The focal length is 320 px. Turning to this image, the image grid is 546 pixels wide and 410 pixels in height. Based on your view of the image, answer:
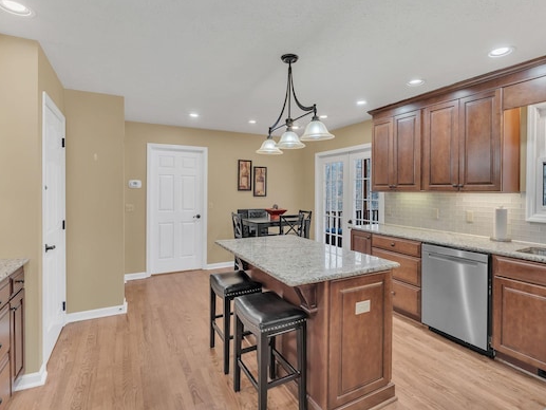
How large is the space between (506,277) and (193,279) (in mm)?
4156

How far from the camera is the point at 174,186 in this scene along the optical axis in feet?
18.1

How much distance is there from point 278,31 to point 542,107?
244 centimetres

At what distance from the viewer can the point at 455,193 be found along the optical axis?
3.43 meters

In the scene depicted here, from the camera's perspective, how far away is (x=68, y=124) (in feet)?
11.3

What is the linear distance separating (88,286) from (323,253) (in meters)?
2.70

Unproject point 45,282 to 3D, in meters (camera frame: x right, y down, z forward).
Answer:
(-1.81, 0.62, 2.70)

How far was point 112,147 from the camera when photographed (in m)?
3.59

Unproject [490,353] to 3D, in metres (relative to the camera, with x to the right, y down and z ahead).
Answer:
(1.82, 1.24, 2.58)

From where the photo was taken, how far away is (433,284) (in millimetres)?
2984

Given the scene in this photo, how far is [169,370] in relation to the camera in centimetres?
260

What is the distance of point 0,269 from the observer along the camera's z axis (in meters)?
2.09

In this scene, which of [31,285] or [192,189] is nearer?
[31,285]

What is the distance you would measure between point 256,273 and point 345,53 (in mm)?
1950

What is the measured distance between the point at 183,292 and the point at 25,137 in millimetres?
2796

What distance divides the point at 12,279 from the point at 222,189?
3.77m

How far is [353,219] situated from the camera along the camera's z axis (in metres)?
5.12

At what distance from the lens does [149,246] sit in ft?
17.4

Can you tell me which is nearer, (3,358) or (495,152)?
(3,358)

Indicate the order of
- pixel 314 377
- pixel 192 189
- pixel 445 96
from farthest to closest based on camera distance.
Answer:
pixel 192 189 → pixel 445 96 → pixel 314 377

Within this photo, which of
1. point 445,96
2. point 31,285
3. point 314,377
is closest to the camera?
point 314,377

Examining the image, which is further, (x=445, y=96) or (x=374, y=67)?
(x=445, y=96)

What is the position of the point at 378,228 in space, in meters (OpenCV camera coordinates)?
(1.32, 0.29, 3.88)
